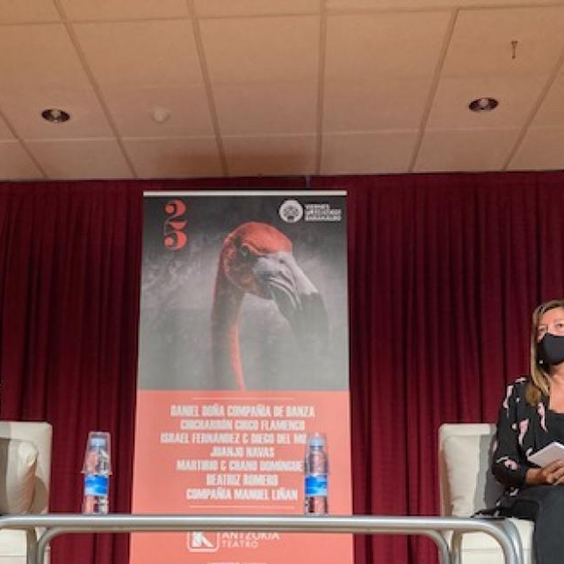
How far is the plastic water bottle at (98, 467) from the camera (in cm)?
231.2
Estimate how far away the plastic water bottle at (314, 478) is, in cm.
258.0
